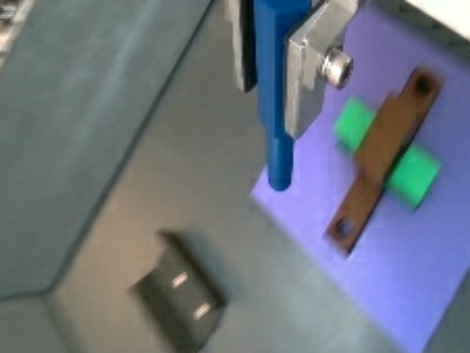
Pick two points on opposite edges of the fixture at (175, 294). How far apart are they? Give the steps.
Physical size ~ 9.6 cm
Endpoints: (148, 313), (207, 274)
Size in pixels = sqrt((207 - 148)**2 + (313 - 274)**2) = 71 px
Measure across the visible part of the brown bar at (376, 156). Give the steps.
Physical size ~ 3.6 cm
Endpoints: (358, 146), (394, 166)
Size in pixels = sqrt((394 - 358)**2 + (166 - 146)**2) = 41 px
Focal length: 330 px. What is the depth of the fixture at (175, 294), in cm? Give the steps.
Distance = focal length * physical size / size in pixels = 330 * 9.6 / 71 = 44.6 cm
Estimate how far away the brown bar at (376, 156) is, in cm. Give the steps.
Distance = focal length * physical size / size in pixels = 330 * 3.6 / 41 = 29.0 cm
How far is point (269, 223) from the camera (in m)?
0.462
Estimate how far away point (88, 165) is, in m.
0.546
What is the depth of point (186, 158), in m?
0.525
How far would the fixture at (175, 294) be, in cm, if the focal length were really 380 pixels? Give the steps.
Distance = focal length * physical size / size in pixels = 380 * 9.6 / 71 = 51.4 cm
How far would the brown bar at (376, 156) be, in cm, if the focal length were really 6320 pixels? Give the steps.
Distance = focal length * physical size / size in pixels = 6320 * 3.6 / 41 = 554.9 cm
